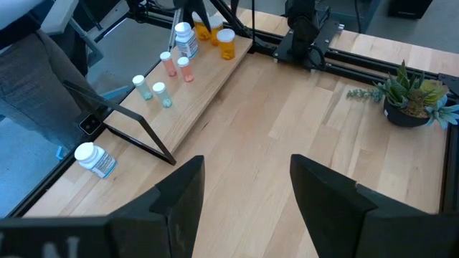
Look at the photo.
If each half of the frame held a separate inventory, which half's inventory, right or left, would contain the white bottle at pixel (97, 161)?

Left

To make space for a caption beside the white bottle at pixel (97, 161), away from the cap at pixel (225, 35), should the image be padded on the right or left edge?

Left

